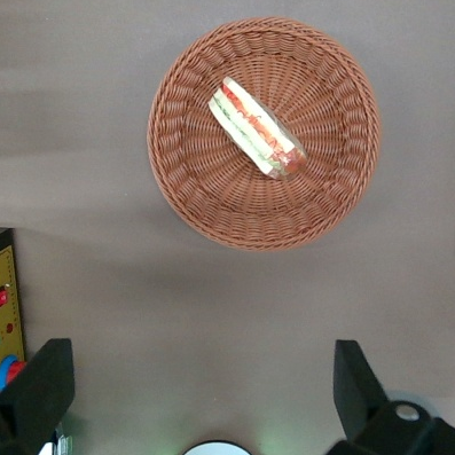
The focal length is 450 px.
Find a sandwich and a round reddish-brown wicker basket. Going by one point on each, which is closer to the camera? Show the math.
Sandwich: pixel (258, 130), depth ≈ 50.9 cm
Round reddish-brown wicker basket: pixel (180, 175), depth ≈ 60.0 cm
Compare the depths: 50.9 < 60.0
Closer: sandwich
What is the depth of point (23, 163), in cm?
62.8
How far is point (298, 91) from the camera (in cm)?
58.6
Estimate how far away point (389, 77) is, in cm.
59.3
